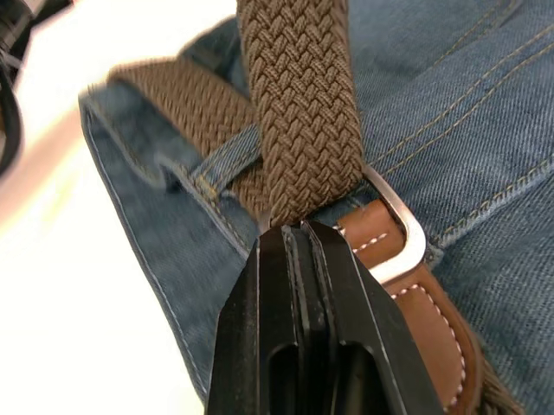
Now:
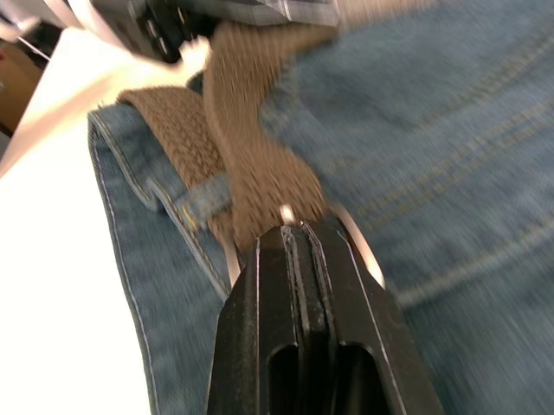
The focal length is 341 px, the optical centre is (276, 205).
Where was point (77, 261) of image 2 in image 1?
[88, 251]
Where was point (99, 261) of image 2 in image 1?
[111, 248]
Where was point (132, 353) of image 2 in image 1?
[162, 330]
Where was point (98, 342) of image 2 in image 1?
[124, 326]
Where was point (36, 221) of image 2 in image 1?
[38, 220]
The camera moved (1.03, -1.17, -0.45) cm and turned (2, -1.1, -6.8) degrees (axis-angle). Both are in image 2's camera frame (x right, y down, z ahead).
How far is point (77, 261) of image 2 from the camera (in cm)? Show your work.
In image 1: (88, 251)
Lens distortion: small
Corrected for the turn = (88, 251) rotated by (-2, 1.1, 6.8) degrees = (91, 240)
Disparity in y = 240 - 261 = -21 px
Pixels from centre = 240 - 205 = 35 px
Depth = (focal length × move down - pixels from centre × move ahead) / disparity = (341 × (-1.17) - 35 × (-0.45)) / (-21) = (-398.97 - (-15.75)) / (-21) = -383.22 / (-21) = 18.2 cm
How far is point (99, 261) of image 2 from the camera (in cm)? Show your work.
In image 1: (111, 248)
Lens distortion: small
Corrected for the turn = (111, 248) rotated by (-2, 1.1, 6.8) degrees = (114, 240)
Disparity in y = 240 - 261 = -21 px
Pixels from centre = 240 - 205 = 35 px
Depth = (focal length × move down - pixels from centre × move ahead) / disparity = (341 × (-1.17) - 35 × (-0.45)) / (-21) = (-398.97 - (-15.75)) / (-21) = -383.22 / (-21) = 18.2 cm
